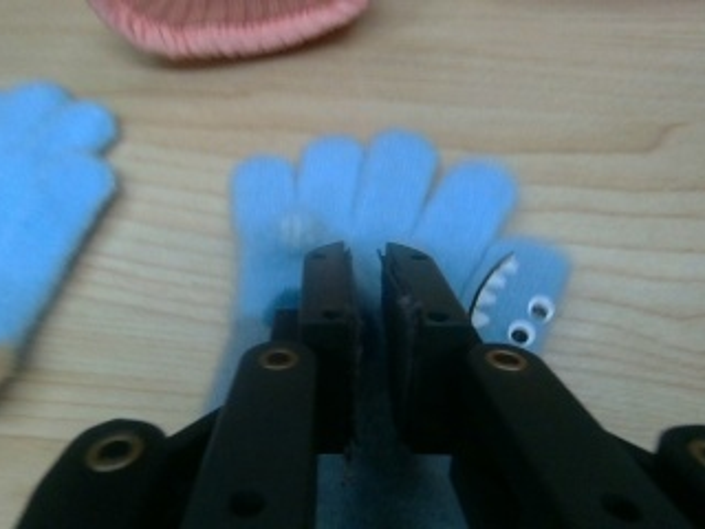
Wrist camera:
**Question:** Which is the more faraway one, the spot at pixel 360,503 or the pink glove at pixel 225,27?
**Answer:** The pink glove at pixel 225,27

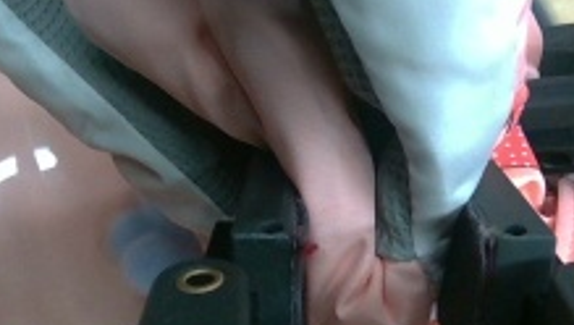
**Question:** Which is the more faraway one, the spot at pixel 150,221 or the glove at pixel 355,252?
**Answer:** The spot at pixel 150,221

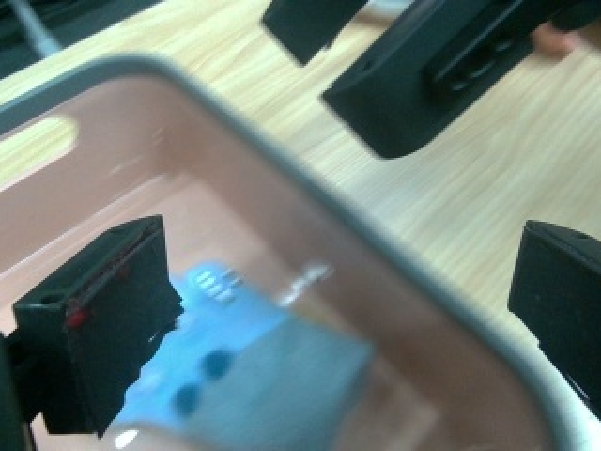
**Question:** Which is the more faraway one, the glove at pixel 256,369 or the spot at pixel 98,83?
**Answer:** The spot at pixel 98,83

